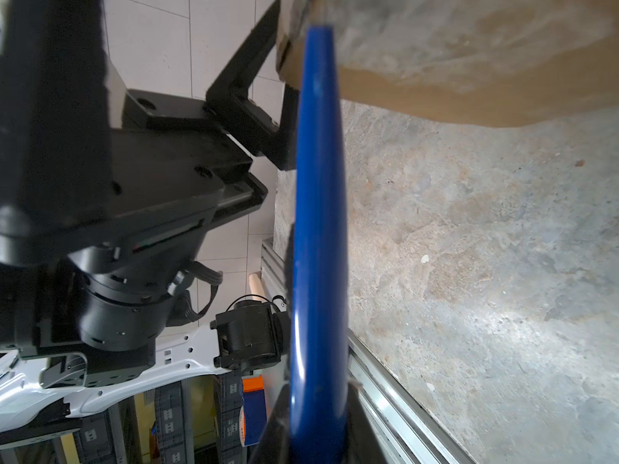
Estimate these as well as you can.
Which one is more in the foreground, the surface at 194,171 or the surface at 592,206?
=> surface at 194,171
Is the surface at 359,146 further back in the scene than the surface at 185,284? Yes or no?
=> yes
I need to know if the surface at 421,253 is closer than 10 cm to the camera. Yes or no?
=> no
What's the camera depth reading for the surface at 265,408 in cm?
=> 65.7
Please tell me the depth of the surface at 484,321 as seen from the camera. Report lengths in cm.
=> 19.0
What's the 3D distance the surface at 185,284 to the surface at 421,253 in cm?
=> 19.9
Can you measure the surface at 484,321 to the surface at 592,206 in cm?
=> 9.3
